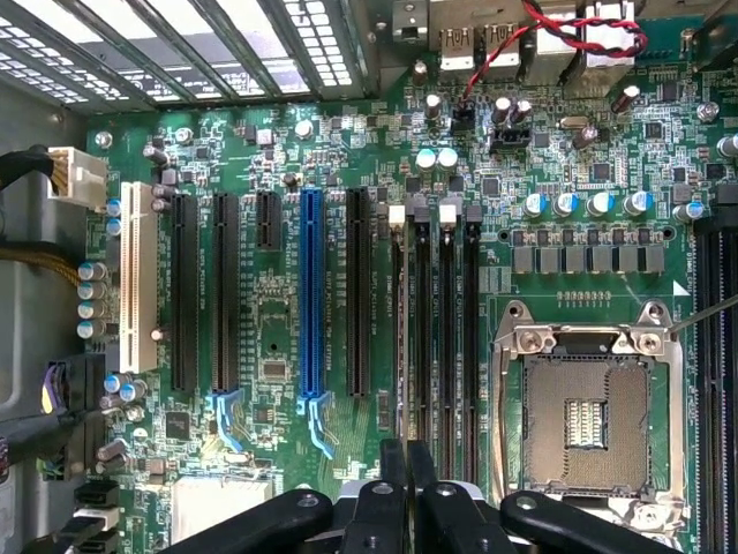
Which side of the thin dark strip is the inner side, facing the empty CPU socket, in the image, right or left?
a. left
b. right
b
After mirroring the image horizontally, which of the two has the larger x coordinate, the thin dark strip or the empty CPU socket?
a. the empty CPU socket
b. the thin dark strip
b
